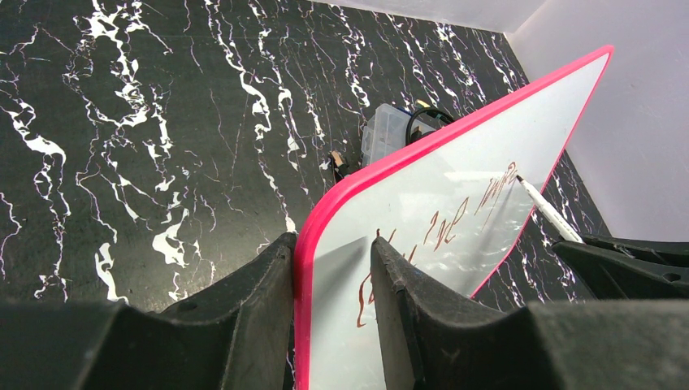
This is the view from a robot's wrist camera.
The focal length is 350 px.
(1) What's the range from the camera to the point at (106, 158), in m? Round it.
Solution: 0.33 m.
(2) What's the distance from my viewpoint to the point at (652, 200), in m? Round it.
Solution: 0.72 m.
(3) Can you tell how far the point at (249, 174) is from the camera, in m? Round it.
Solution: 0.40 m.
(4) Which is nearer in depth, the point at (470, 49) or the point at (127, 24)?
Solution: The point at (127, 24).
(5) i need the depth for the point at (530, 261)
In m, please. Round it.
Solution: 0.58 m.
